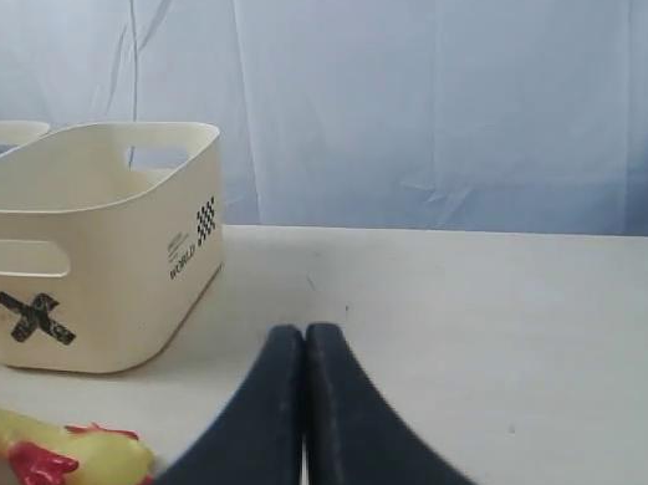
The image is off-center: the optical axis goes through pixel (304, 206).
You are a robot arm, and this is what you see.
Provide the 3D position vector of the long rubber chicken in the camera's frame, axes x right, y down, z forward, in millimeters.
(-115, 143, 339)
Tell me the x, y, z offset in millimeters from the gripper's fingertips to the red feet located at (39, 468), along camera axes x right, y down, z forward.
(-136, 103, 198)
